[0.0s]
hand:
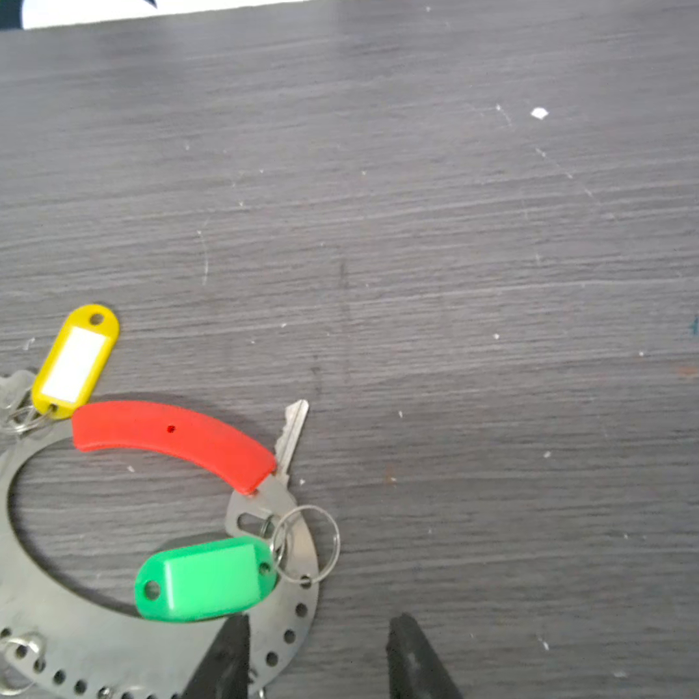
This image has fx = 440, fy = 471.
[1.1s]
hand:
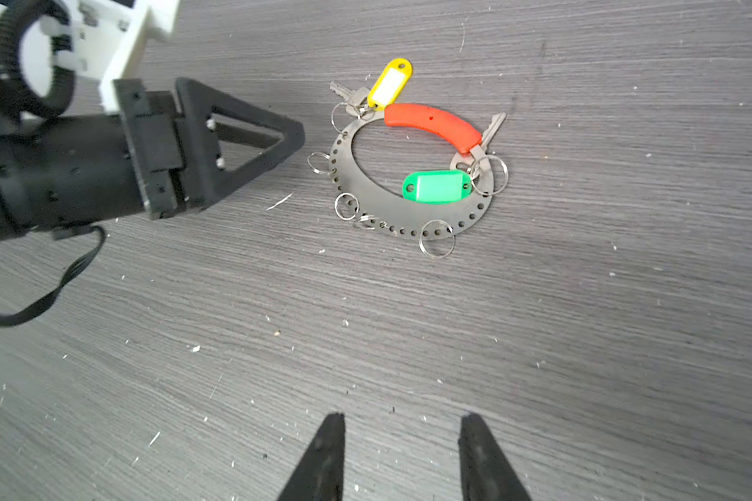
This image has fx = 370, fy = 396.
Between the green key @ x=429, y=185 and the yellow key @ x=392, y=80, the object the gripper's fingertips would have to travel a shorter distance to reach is the green key.
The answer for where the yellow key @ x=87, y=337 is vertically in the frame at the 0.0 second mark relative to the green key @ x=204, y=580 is up.
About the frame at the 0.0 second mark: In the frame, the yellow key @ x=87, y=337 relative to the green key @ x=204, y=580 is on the left.
